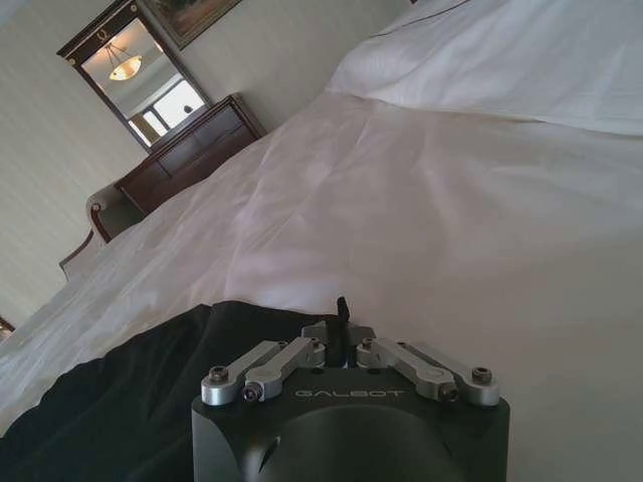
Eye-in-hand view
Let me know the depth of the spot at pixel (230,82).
3.19 metres
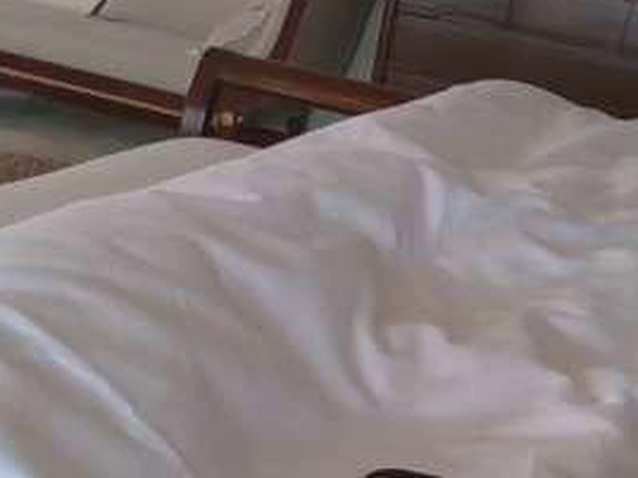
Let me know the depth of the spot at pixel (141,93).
3.10 metres
